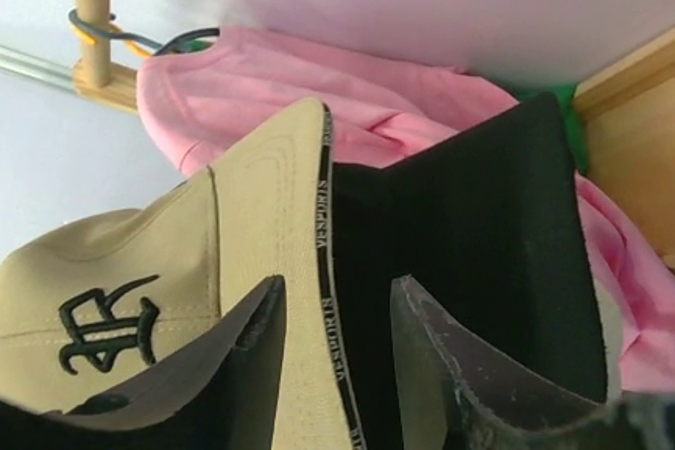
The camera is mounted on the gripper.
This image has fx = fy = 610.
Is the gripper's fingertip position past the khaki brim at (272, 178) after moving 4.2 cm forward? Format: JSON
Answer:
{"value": false}
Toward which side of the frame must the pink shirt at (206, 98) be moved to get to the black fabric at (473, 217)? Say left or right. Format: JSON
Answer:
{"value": "right"}
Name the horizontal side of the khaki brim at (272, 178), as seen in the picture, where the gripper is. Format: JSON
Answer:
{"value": "right"}
